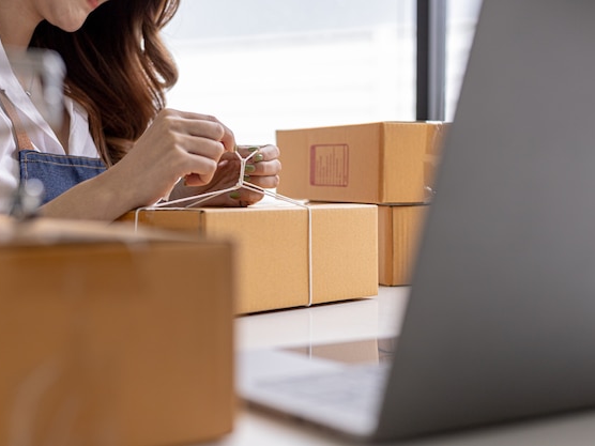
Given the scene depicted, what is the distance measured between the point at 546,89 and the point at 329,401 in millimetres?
193

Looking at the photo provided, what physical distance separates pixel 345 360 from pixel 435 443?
182 mm

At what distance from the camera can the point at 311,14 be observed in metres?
3.00

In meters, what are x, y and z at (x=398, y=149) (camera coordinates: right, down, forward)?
(0.14, -0.10, 1.15)

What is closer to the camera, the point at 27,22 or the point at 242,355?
the point at 242,355

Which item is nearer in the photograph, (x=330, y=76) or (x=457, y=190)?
(x=457, y=190)

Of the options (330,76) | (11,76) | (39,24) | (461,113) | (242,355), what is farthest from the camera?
(330,76)

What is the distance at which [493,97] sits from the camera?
1.22 ft

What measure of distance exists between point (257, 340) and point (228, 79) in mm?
2443

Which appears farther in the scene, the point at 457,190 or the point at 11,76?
the point at 11,76

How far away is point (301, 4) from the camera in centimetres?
304

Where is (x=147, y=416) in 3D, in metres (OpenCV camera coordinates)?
(-0.07, 0.09, 0.38)

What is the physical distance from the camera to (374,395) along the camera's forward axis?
446 millimetres

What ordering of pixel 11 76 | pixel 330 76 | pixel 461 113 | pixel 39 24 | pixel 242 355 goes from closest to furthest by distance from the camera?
pixel 461 113 → pixel 242 355 → pixel 11 76 → pixel 39 24 → pixel 330 76

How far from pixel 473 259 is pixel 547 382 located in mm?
101

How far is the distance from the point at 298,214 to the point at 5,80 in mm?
629

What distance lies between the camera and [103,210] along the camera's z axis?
3.06 ft

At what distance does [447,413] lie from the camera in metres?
0.39

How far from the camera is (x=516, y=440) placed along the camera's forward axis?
42cm

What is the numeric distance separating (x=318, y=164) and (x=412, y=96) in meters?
1.15

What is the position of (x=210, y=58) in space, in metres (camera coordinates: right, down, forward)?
(-0.33, -0.63, 3.11)

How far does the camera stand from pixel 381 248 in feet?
3.78

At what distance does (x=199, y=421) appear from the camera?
391 millimetres
